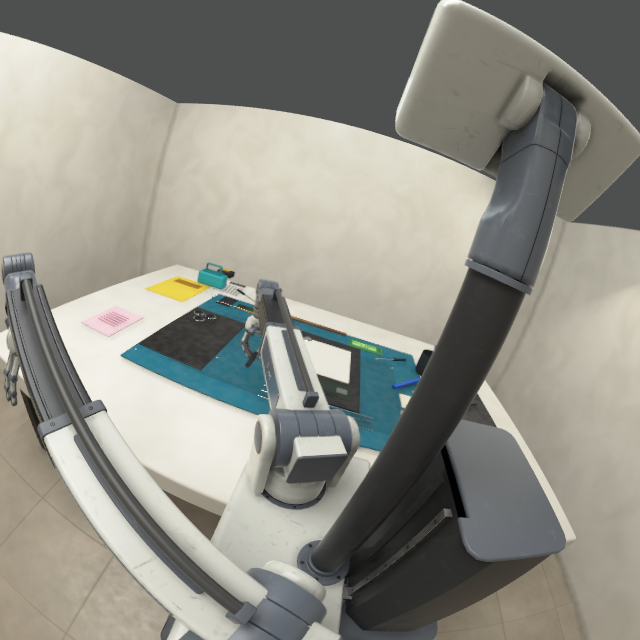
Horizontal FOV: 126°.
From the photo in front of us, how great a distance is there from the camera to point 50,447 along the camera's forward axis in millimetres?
179

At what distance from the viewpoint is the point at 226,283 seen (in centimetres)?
223.4

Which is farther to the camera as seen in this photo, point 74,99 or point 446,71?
point 74,99

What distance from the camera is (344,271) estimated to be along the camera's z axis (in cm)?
277.7

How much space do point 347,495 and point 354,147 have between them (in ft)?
8.877

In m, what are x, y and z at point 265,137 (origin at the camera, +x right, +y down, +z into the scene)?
(-0.530, -1.774, 2.425)

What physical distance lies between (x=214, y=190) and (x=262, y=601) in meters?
3.116

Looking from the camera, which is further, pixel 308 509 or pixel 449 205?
pixel 449 205

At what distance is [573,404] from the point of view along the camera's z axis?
1.685 meters

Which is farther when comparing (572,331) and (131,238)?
(131,238)

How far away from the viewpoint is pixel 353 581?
345 mm

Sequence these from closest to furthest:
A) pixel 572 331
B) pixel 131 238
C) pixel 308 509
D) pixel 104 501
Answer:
pixel 104 501 → pixel 308 509 → pixel 572 331 → pixel 131 238

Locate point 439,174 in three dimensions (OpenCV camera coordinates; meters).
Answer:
(1.119, -1.363, 2.346)

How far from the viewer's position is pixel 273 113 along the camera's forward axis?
7.650 feet

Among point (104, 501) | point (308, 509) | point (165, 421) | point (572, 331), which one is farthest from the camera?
point (572, 331)

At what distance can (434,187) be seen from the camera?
2396 millimetres

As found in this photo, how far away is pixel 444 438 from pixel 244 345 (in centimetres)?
85.6

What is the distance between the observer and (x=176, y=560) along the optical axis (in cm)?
16.0

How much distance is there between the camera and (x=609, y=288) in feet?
5.071

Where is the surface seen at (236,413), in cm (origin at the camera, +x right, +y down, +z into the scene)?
(-30.1, 33.7, 98.8)

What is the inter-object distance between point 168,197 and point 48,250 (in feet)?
4.867

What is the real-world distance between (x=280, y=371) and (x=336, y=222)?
232.4 centimetres

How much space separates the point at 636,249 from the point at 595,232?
0.584 metres
